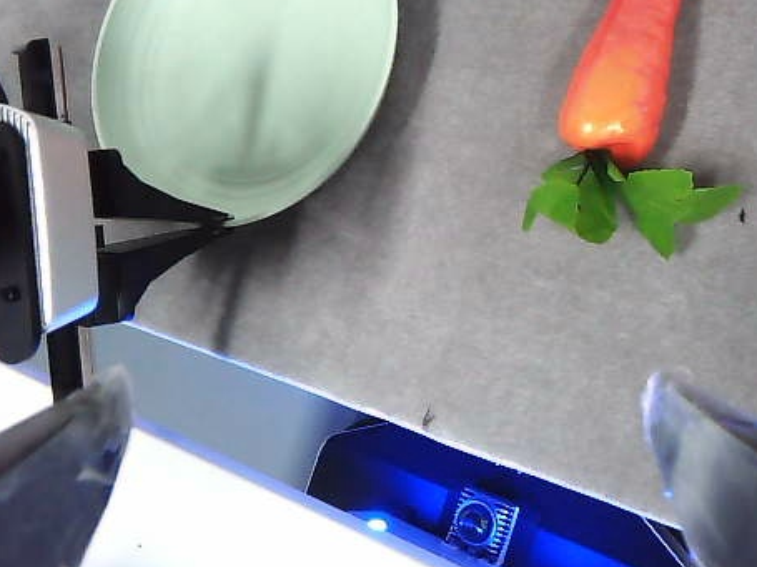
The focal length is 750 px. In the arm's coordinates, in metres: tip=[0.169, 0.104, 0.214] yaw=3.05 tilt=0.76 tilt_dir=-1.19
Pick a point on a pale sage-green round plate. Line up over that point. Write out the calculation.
Pale sage-green round plate: at (245, 45)
Going straight down, the gripper lands at: (581, 444)
Offset right in the image ≈ -0.181 m
Offset up in the image ≈ 0.227 m
Image right, in the arm's axes = (cos(yaw), sin(yaw)) = (cos(3.05), sin(3.05)) = (-0.996, 0.091)
Image up, in the arm's axes = (-sin(yaw), cos(yaw)) = (-0.091, -0.996)
Move = offset right · image right + offset up · image up = -0.181 · (-0.996, 0.091) + 0.227 · (-0.091, -0.996) = (0.160, -0.243) m
New position = tip + move = (0.169, 0.104) + (0.160, -0.243) = (0.329, -0.139) m
Length of the move = √(0.160² + (-0.243)²) = 0.291 m
Lined up already (within 0.02 m)? 0.291 ≥ 0.02, so no
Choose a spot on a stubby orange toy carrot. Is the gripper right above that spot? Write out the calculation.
Stubby orange toy carrot: at (611, 110)
Going straight down, the gripper lands at: (581, 444)
Offset right in the image ≈ 0.026 m
Offset up in the image ≈ 0.130 m
Image right, in the arm's axes = (cos(yaw), sin(yaw)) = (cos(3.05), sin(3.05)) = (-0.996, 0.091)
Image up, in the arm's axes = (-sin(yaw), cos(yaw)) = (-0.091, -0.996)
Move = offset right · image right + offset up · image up = 0.026 · (-0.996, 0.091) + 0.130 · (-0.091, -0.996) = (-0.038, -0.127) m
New position = tip + move = (0.169, 0.104) + (-0.038, -0.127) = (0.131, -0.023) m
Length of the move = √((-0.038)² + (-0.127)²) = 0.133 m
Lined up (within 0.02 m)? 0.133 ≥ 0.02, so no
